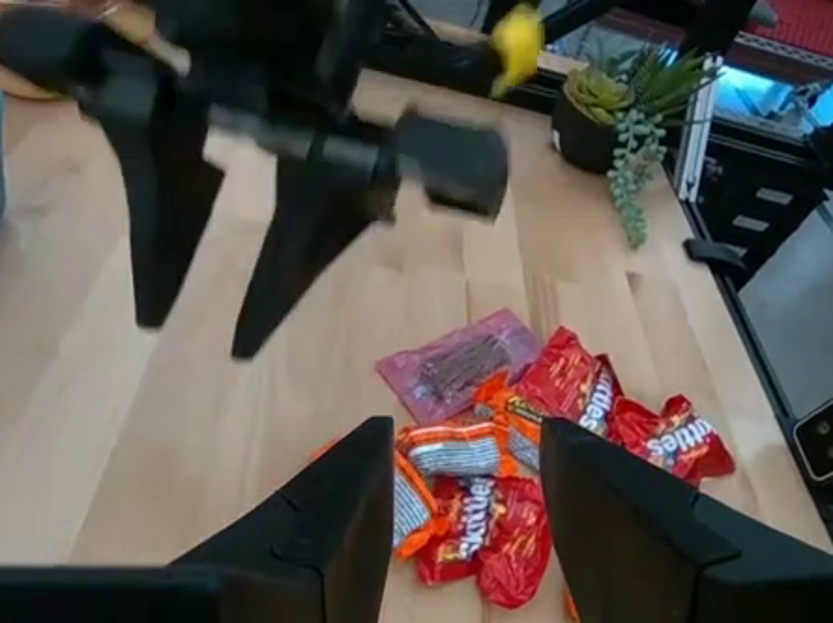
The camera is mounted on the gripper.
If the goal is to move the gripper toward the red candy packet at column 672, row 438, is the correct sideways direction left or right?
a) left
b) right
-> b
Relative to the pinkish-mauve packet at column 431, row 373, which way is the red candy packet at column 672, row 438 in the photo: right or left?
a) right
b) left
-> a
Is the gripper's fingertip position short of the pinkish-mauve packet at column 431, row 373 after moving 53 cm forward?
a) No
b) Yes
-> a
